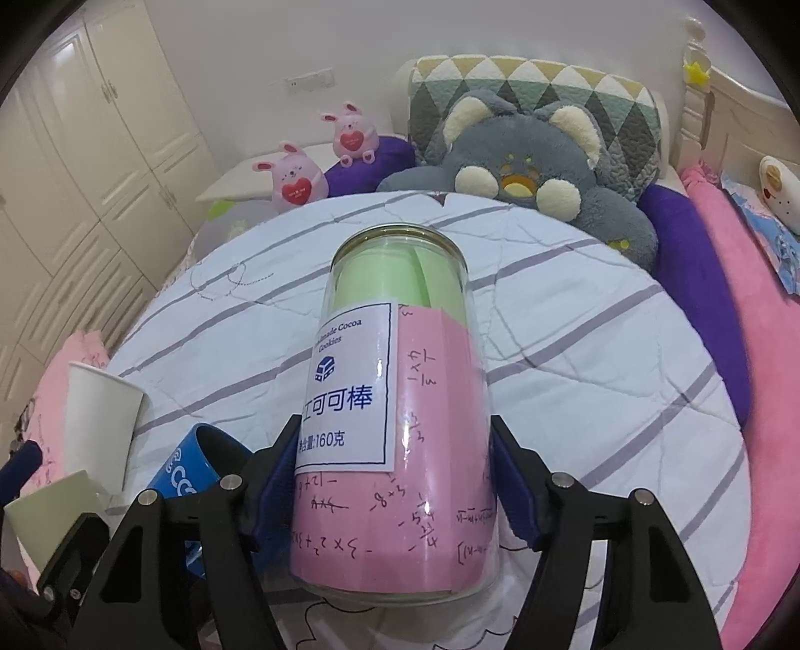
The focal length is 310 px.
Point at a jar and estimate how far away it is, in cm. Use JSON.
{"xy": [400, 425], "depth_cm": 7.9}
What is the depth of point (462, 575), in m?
0.062
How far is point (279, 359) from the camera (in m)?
0.177
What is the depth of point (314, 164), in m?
0.492
